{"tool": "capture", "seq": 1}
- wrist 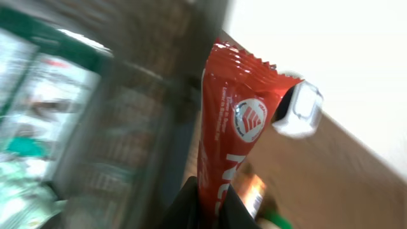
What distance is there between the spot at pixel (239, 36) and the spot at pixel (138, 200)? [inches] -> 15.5 inches.
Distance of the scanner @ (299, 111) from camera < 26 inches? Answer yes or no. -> Yes.
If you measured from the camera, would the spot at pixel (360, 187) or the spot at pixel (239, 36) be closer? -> The spot at pixel (239, 36).
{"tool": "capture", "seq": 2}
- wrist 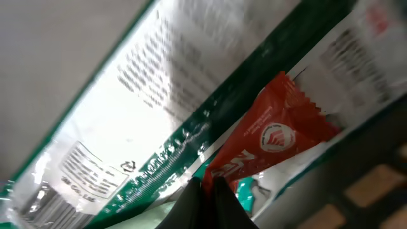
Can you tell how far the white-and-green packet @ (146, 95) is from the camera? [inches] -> 4.3 inches.
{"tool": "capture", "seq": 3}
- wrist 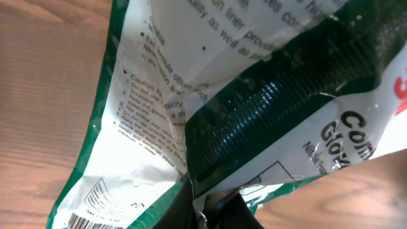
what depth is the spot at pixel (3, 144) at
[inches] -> 9.8 inches.
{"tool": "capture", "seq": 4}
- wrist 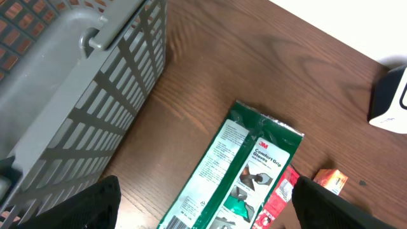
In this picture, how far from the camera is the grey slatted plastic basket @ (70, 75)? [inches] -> 6.3 inches.
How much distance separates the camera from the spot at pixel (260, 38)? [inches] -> 18.2 inches.
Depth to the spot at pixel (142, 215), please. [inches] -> 14.4 inches.
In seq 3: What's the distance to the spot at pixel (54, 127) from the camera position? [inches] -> 9.9 inches.
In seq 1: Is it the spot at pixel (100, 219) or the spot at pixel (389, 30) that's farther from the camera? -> The spot at pixel (389, 30).
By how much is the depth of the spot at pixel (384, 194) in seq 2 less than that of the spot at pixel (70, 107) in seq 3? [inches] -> 5.6 inches.
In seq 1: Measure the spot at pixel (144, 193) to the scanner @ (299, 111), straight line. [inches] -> 15.0 inches.
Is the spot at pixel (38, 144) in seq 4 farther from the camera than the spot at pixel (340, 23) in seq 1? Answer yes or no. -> No.
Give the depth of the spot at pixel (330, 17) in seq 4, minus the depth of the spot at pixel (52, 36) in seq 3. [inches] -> 8.7 inches.
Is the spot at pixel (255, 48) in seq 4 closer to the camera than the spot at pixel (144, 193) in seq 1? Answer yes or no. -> No.
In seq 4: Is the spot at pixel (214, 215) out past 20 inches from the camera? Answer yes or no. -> No.
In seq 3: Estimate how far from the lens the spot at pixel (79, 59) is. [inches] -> 9.1 inches.
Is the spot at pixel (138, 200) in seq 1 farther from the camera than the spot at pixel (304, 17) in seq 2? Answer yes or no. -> Yes.
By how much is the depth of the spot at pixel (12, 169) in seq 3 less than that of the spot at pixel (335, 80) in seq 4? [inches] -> 7.7 inches.
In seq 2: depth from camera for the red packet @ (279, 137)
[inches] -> 3.7 inches.
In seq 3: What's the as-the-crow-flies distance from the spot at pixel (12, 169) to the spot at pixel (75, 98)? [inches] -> 5.0 inches.
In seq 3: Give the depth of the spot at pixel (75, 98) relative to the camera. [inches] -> 9.6 inches.
